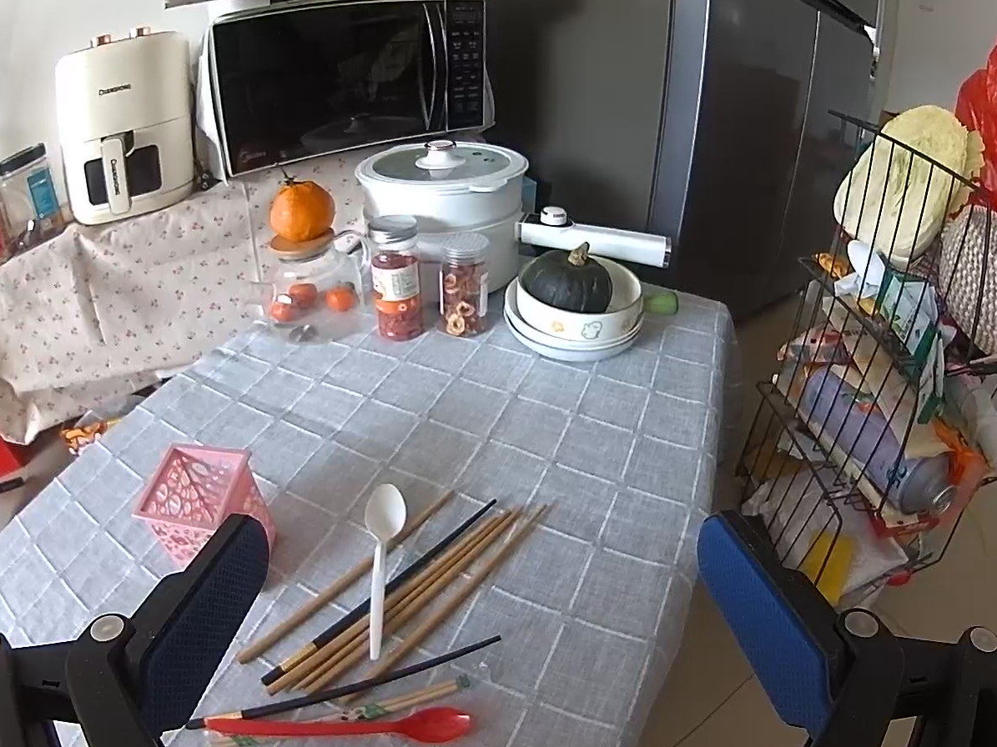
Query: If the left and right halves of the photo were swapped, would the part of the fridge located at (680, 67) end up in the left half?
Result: Yes.
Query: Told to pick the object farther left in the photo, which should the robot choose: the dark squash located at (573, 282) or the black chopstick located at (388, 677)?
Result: The black chopstick.
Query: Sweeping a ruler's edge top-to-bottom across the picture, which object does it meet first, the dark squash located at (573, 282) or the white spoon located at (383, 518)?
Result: The dark squash.
